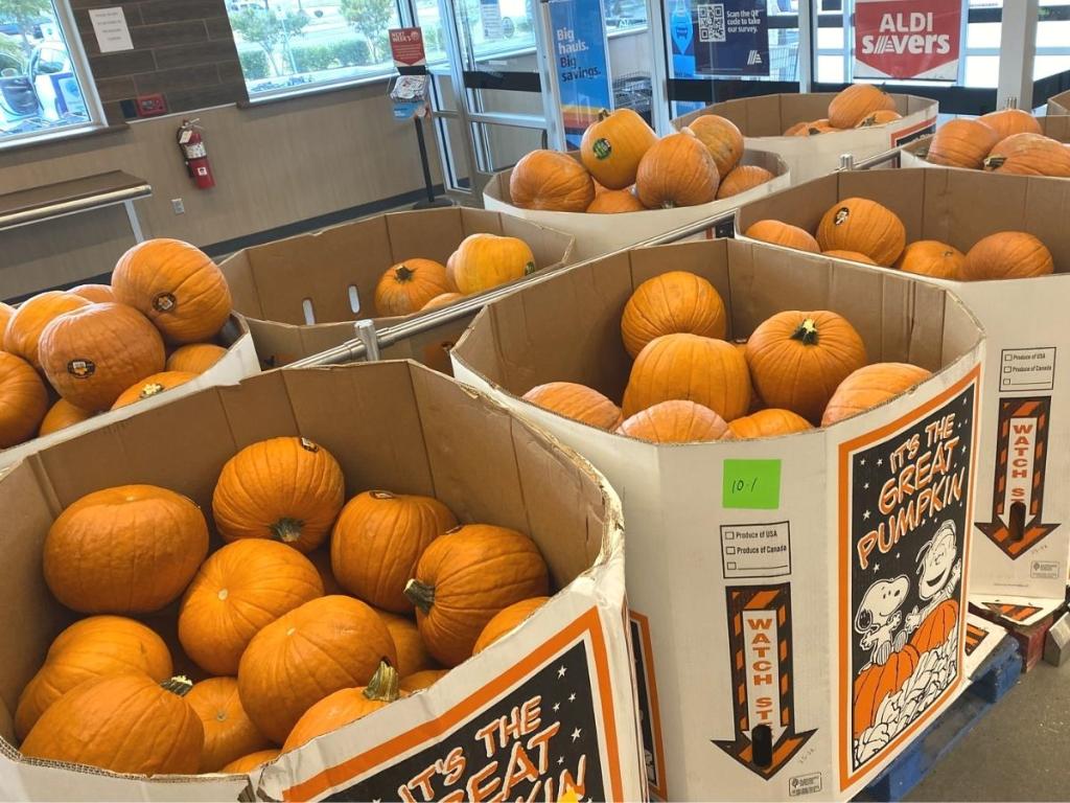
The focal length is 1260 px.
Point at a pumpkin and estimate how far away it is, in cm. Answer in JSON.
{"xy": [122, 726], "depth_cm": 184.3}
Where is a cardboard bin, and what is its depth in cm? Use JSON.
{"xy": [348, 275], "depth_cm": 392.3}
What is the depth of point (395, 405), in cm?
245.3
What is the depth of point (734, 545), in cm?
201.9
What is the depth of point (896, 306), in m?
2.520
